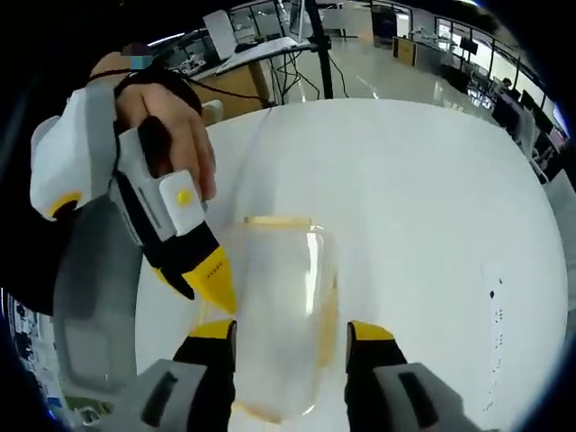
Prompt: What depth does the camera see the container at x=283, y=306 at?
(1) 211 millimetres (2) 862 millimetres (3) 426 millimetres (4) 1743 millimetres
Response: (1)

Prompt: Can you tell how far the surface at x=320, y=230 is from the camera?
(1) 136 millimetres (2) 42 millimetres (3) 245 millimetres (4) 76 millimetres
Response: (3)

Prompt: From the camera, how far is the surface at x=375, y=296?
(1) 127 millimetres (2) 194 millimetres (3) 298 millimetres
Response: (2)

